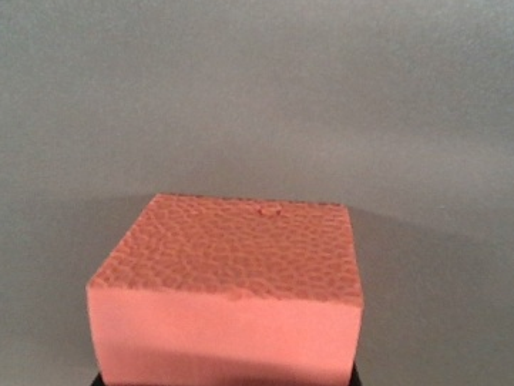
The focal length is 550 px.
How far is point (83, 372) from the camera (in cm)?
20.0
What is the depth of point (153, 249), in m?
0.137
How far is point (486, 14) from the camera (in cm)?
14.9
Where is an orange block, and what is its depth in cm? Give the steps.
Location: (225, 302)
Edge pixels: (95, 346), (353, 361)
Span in the image = √((353 - 95)² + (361 - 346)²) = 258 px
Actual span ≈ 5.9 cm
Distance = focal length × actual span / span in the image = 550 × 5.9 / 258 = 12.6 cm
